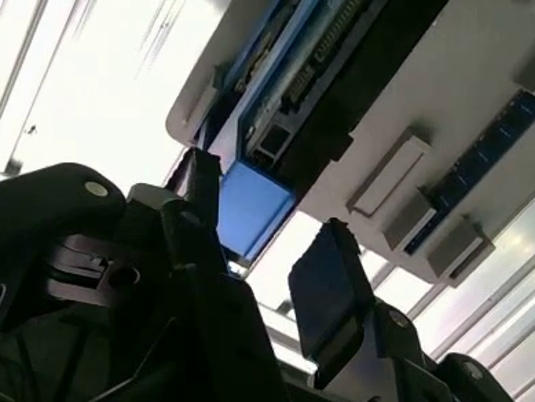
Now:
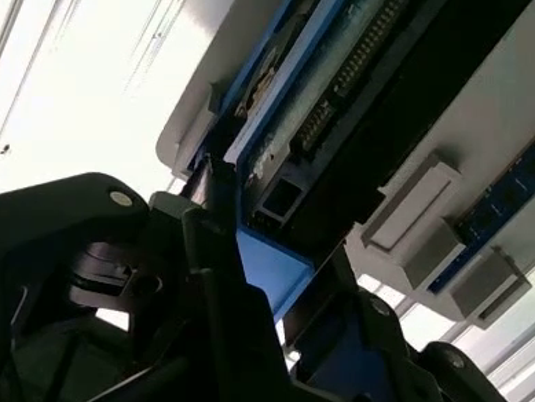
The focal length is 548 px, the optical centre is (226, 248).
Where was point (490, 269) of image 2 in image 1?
[459, 233]
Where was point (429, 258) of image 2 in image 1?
[405, 223]
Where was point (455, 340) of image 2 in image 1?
[433, 304]
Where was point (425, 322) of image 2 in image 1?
[404, 285]
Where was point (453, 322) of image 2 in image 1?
[430, 285]
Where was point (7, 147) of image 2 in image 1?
[34, 128]
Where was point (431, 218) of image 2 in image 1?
[406, 187]
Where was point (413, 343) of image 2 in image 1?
[396, 303]
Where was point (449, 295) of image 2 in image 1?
[424, 258]
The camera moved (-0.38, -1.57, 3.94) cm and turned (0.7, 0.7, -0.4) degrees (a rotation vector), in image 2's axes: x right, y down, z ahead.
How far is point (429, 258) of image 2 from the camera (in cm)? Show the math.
In image 1: (405, 223)
Lens distortion: small
Corrected for the turn = (405, 223) rotated by (-0.7, -0.7, 0.4) degrees = (398, 231)
Parallax in x = 398 - 429 = -31 px
Pixels from centre = 398 - 226 = 172 px
Depth = (focal length * move right - pixels from centre * move ahead) / parallax = (548 * (-0.38) - 172 * 3.94) / (-31) = (-208.24 - 677.68) / (-31) = -885.92 / (-31) = 28.6 cm
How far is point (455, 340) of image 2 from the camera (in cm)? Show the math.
In image 1: (433, 304)
Lens distortion: small
Corrected for the turn = (433, 304) rotated by (-0.7, -0.7, 0.4) degrees = (425, 312)
Parallax in x = 425 - 455 = -30 px
Pixels from centre = 425 - 226 = 199 px
Depth = (focal length * move right - pixels from centre * move ahead) / parallax = (548 * (-0.38) - 199 * 3.94) / (-30) = (-208.24 - 784.06) / (-30) = -992.3 / (-30) = 33.1 cm
